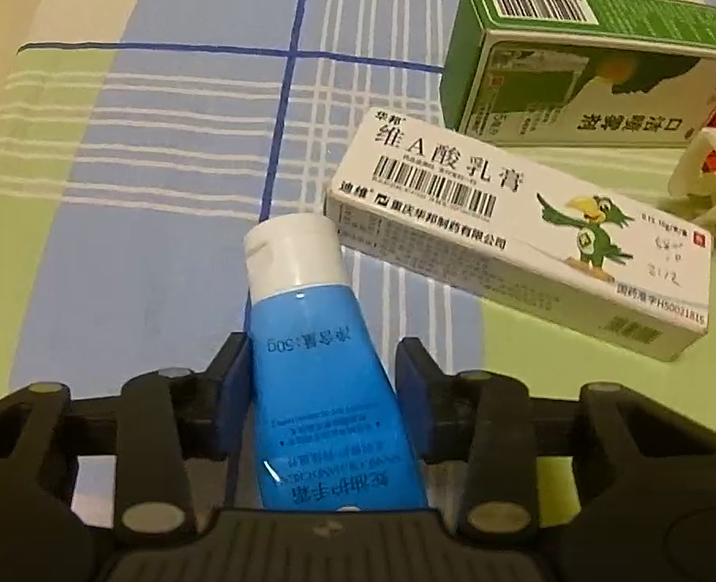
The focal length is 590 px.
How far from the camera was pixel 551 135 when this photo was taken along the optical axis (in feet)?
0.694

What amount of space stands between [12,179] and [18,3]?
0.590 meters

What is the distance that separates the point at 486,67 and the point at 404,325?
86 millimetres

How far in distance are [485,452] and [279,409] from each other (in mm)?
67

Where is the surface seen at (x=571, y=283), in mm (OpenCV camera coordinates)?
(62, -1, 166)

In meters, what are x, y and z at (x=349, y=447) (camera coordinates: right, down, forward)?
(-0.002, 0.036, 0.131)

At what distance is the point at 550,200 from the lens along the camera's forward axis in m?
0.175

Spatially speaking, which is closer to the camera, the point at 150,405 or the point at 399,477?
the point at 150,405

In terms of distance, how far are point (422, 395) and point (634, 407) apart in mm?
42

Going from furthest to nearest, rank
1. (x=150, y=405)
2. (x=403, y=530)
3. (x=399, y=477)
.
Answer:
(x=399, y=477)
(x=150, y=405)
(x=403, y=530)

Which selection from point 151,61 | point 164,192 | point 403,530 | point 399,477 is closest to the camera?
point 403,530

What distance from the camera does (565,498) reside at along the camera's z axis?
16.0 centimetres

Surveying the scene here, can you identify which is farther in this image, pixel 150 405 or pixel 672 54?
pixel 672 54

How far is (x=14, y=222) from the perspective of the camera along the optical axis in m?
0.186

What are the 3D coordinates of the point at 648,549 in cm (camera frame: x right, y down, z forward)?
(3.2, 3.0, 5.6)

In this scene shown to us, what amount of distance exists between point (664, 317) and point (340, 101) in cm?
13.9

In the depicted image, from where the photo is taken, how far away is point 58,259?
0.597 ft

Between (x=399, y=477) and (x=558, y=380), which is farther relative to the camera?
(x=558, y=380)

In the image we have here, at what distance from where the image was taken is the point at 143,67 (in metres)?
0.215

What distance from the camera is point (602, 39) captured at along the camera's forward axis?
0.170 metres

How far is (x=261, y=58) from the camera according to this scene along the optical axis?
22.1cm

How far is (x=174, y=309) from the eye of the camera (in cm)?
17.9
